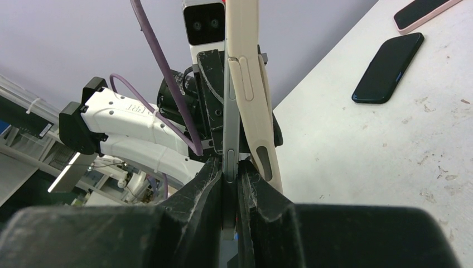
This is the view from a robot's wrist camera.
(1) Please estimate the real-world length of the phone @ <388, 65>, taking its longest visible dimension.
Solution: 6.0 inches
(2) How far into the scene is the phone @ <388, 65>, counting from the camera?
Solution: 17.5 inches
